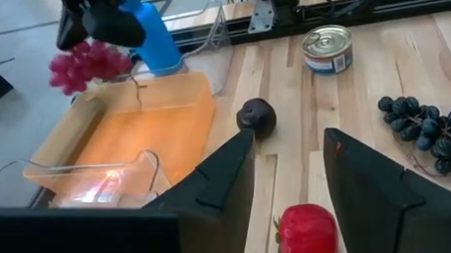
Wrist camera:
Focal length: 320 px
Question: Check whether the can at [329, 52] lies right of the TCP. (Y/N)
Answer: Y

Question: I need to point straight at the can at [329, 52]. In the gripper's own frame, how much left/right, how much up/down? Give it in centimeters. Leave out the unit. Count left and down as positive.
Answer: -9.6, 7.5

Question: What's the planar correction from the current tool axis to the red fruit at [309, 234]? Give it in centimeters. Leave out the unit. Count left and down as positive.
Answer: -3.4, 18.2

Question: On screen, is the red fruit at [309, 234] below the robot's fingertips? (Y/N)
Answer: Y

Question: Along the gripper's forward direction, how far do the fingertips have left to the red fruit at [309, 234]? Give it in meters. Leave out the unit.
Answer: 0.140

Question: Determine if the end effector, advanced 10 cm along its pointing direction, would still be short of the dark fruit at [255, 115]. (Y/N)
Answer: Y

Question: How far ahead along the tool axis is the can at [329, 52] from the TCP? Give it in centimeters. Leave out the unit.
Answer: 40.8

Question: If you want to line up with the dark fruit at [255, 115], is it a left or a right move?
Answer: left

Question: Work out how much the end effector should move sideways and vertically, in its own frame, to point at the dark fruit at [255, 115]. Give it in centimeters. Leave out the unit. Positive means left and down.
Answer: 2.0, 14.2

